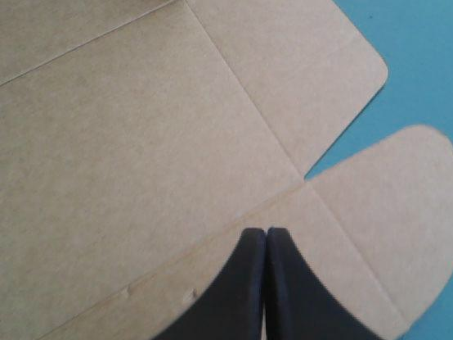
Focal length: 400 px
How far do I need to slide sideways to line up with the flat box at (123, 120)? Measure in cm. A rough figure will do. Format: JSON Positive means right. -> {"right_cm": -10}
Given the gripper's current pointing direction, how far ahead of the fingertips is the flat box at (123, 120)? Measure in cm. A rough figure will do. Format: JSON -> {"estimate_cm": 17}
